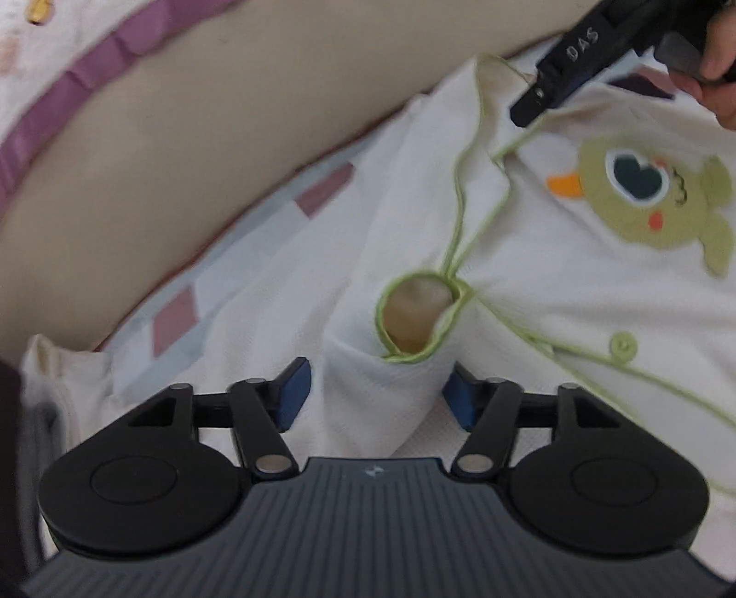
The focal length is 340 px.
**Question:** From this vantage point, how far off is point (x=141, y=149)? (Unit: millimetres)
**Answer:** 269 mm

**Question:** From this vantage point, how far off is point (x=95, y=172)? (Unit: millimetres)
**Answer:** 251 mm

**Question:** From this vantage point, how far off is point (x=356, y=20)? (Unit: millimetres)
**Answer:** 290 mm

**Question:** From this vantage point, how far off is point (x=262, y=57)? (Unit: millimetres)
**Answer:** 275 mm

